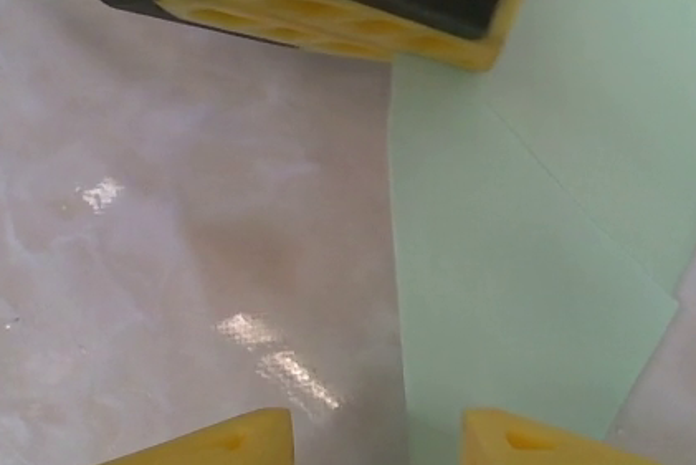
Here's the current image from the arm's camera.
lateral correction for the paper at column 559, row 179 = Right.
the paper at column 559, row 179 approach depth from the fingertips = 7.3 centimeters.
